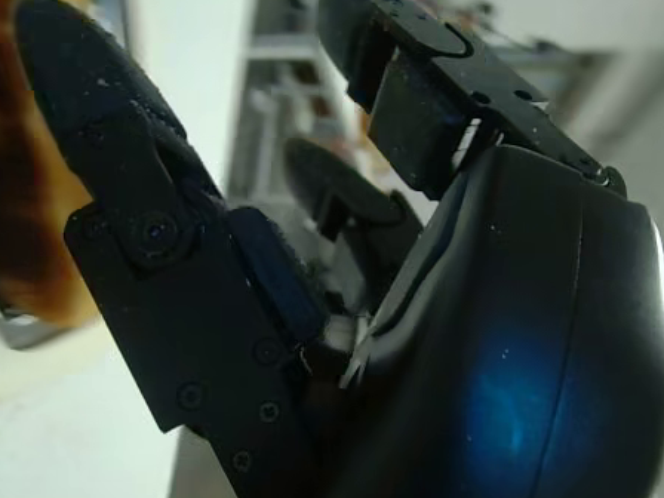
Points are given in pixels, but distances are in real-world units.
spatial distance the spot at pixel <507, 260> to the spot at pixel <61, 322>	6.4 inches
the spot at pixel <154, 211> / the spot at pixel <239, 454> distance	1.6 inches
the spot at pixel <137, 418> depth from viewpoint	18.7 inches
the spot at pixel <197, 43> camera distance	20.9 inches
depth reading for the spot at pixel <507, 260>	2.4 inches
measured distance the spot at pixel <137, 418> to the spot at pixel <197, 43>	16.8 inches
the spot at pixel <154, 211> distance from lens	3.0 inches
